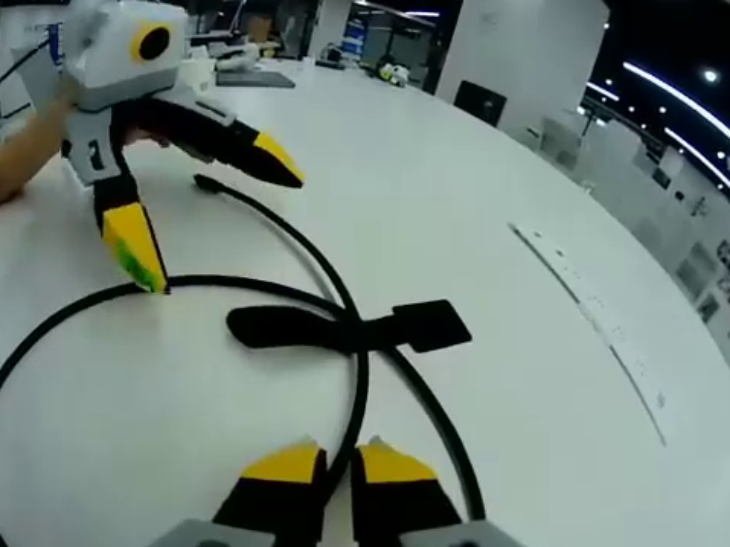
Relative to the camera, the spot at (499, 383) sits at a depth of 168mm.
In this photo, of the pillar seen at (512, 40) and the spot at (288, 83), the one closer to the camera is the spot at (288, 83).
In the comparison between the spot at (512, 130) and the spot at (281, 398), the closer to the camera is the spot at (281, 398).
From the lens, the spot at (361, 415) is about 131mm away.
